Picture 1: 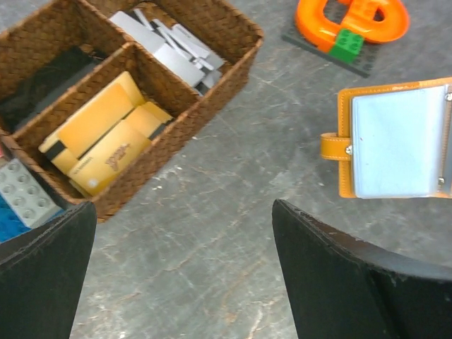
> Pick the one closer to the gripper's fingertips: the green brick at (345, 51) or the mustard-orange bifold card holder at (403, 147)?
The mustard-orange bifold card holder
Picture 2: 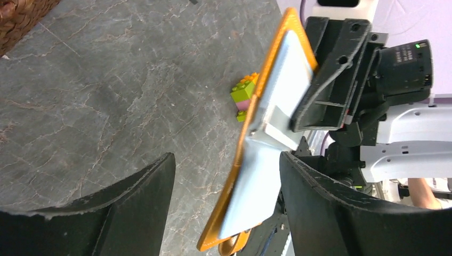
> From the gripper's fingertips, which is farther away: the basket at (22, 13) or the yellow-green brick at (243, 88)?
The yellow-green brick
